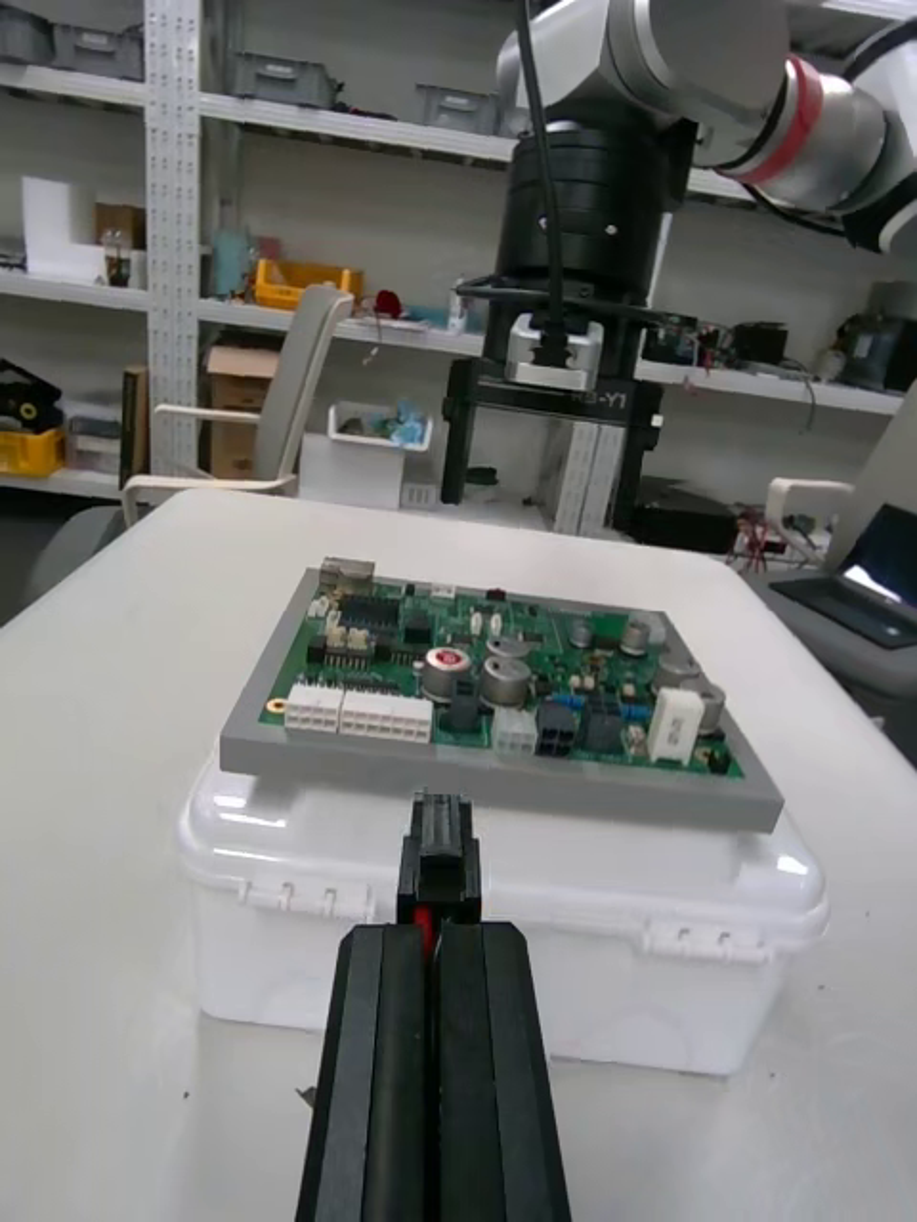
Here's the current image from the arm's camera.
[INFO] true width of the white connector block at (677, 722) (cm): 1.6
